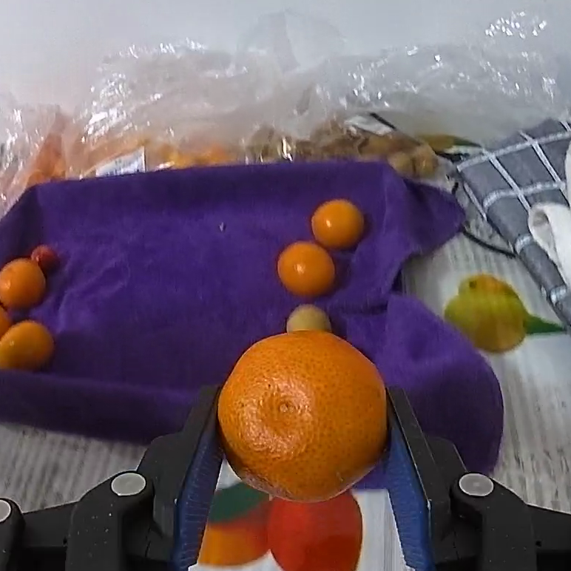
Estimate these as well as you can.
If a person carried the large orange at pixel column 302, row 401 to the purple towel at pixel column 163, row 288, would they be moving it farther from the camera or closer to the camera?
farther

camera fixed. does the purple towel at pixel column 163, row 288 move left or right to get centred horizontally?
right

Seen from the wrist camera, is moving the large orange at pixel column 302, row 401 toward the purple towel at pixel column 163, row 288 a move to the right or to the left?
left

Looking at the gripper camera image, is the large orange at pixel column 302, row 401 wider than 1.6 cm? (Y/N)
Y

